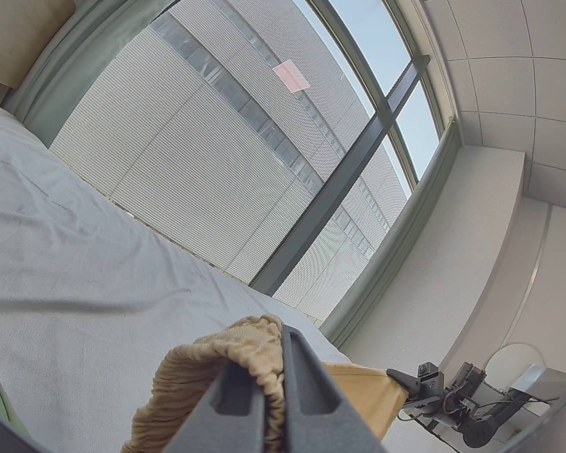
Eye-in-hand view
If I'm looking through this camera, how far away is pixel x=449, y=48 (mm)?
Close to 1370 mm.
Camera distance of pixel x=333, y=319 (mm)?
It's about 1726 mm away.
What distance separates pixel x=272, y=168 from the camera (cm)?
Around 129 cm.
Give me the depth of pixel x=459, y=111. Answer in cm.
Around 186 cm.
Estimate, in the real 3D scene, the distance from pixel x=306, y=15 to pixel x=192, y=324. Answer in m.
About 1.71 m, straight-line.
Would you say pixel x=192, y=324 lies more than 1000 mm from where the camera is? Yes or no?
No.
